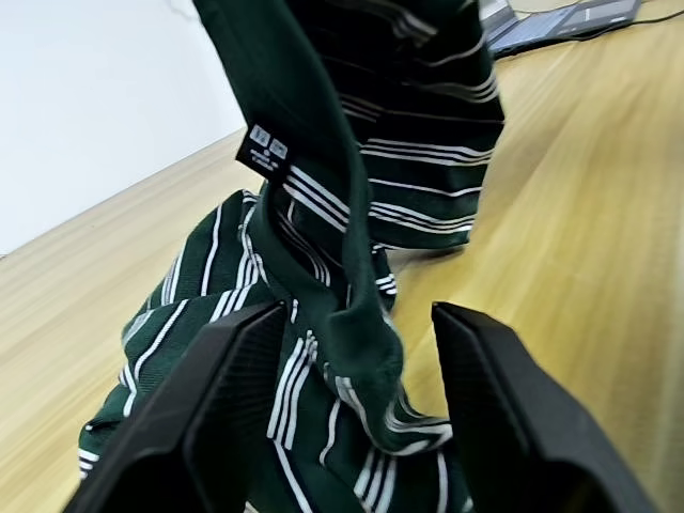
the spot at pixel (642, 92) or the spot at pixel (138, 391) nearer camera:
The spot at pixel (138, 391)
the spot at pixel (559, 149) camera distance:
25.6cm
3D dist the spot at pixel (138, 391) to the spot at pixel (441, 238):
17.6cm
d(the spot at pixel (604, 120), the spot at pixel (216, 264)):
33.4cm
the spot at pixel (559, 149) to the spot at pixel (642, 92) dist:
12.1cm
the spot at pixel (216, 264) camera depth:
22.7cm
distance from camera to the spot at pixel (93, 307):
28.0cm
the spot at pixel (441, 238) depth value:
18.7cm
